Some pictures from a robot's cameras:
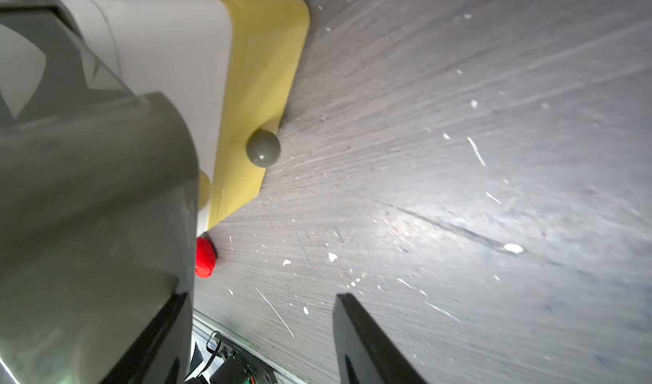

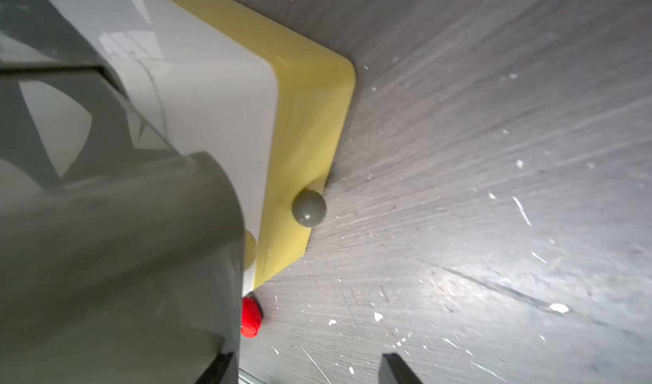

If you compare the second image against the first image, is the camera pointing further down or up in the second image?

Up.

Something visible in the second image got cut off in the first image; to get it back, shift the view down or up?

Up.

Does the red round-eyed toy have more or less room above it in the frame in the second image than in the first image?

More.

